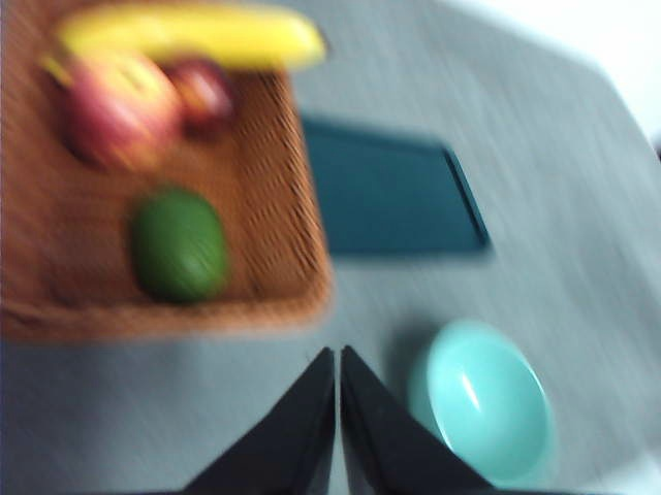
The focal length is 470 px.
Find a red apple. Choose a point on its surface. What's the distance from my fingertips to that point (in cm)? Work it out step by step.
Where the fingertips would meet: pixel (342, 360), depth ≈ 12.3 cm
Red apple: pixel (122, 102), depth ≈ 28.4 cm
Ahead = object depth - fingertip depth = 28.4 - 12.3 = 16.1 cm
Right of the fingertips ≈ -13.1 cm
Down from the fingertips ≈ -11.8 cm
Straight-line distance = √(ahead² + right² + down²) = √(16.1² + (-13.1)² + (-11.8)²) = 23.9 cm
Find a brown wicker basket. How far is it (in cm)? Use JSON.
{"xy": [69, 288], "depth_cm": 28.4}
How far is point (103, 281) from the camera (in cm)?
29.5
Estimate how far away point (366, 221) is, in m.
0.447
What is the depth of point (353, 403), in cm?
9.3
